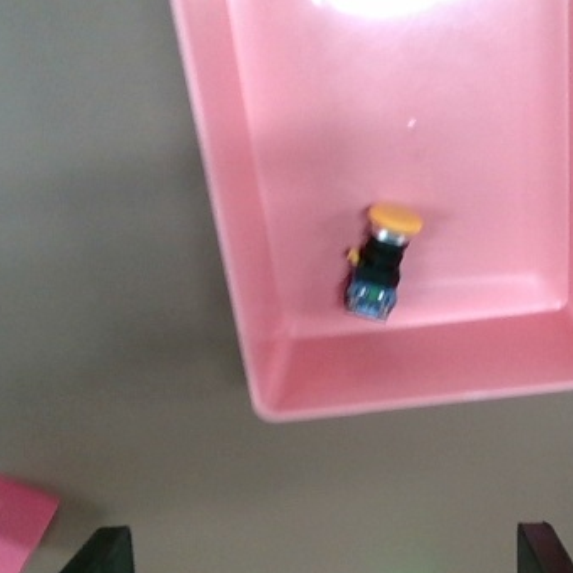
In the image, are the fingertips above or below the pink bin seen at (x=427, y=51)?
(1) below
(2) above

1

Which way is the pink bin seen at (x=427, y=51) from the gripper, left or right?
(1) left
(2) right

2

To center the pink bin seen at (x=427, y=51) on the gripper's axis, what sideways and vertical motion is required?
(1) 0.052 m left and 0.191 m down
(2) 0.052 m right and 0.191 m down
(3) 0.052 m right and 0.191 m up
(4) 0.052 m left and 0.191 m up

3

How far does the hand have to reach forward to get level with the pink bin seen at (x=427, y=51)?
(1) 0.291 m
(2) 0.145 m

1

